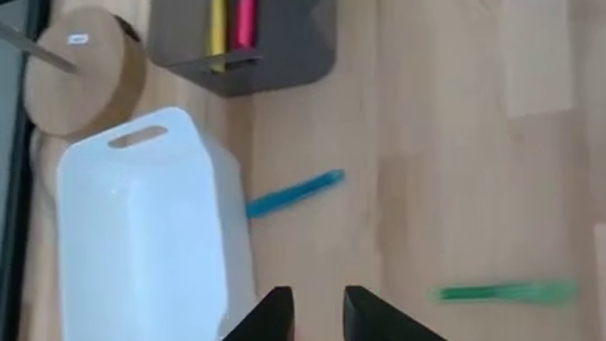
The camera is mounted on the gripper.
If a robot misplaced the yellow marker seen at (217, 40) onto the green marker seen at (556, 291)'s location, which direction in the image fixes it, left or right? Left
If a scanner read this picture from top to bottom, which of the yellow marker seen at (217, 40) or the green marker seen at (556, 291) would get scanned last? The green marker
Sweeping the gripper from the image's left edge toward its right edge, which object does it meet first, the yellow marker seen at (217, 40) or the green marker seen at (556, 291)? The yellow marker
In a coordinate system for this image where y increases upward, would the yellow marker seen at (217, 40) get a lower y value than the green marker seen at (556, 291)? No
